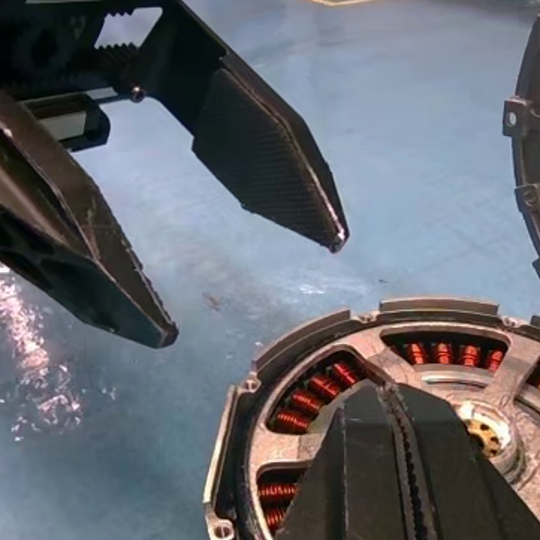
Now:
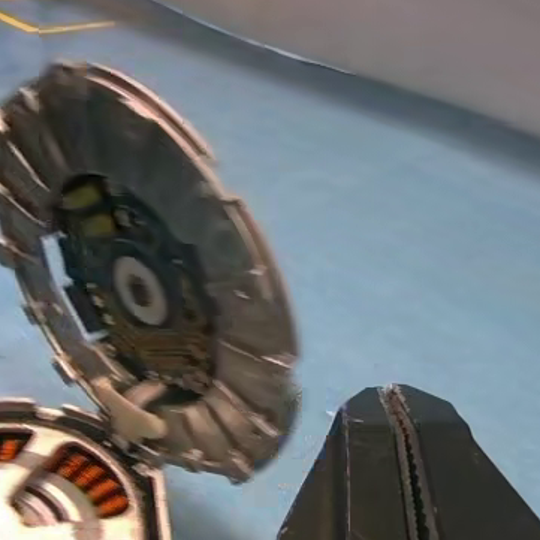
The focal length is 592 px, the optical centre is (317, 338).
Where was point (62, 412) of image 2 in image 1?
[529, 321]
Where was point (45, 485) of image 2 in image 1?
[531, 398]
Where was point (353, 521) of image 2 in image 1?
on the gripper
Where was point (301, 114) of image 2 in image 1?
out of view
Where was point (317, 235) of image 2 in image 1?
out of view
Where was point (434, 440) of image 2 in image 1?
on the gripper
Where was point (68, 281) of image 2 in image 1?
out of view
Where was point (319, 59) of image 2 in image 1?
out of view
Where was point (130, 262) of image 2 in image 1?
out of view
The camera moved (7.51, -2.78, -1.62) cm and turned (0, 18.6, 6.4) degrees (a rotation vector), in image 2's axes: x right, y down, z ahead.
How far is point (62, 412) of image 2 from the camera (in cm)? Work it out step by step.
Match in image 1: (529, 321)
Lens distortion: small
Corrected for the turn = (529, 321) rotated by (0, -18.6, -6.4) degrees = (326, 310)
Disparity in x = 326 - 62 = 264 px
Pixels from centre = 326 - 317 = 9 px
Depth = (focal length * move right - pixels from centre * move ahead) / disparity = (592 * 7.51 - 9 * (-1.62)) / 264 = (4445.92 - (-14.58)) / 264 = 4460.5 / 264 = 16.9 cm
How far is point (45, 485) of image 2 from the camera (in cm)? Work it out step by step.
Match in image 1: (531, 398)
Lens distortion: small
Corrected for the turn = (531, 398) rotated by (0, -18.6, -6.4) degrees = (335, 382)
Disparity in x = 335 - 45 = 290 px
Pixels from centre = 335 - 317 = 18 px
Depth = (focal length * move right - pixels from centre * move ahead) / disparity = (592 * 7.51 - 18 * (-1.62)) / 290 = (4445.92 - (-29.16)) / 290 = 4475.08 / 290 = 15.4 cm
